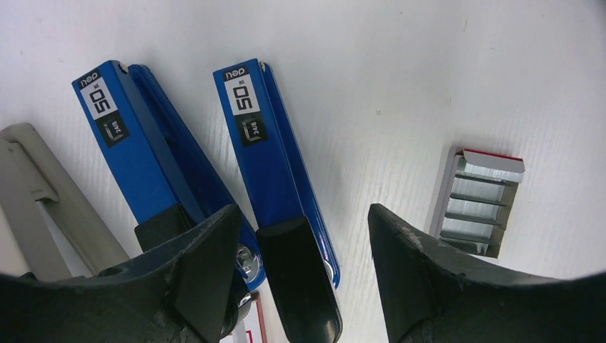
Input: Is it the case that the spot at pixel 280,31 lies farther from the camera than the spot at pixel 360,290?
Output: No
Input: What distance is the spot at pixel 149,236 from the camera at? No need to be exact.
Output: 14 cm
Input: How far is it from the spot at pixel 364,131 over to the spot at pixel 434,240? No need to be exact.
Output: 10 cm
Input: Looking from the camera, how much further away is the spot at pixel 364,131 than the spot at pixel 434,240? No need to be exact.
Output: 9 cm
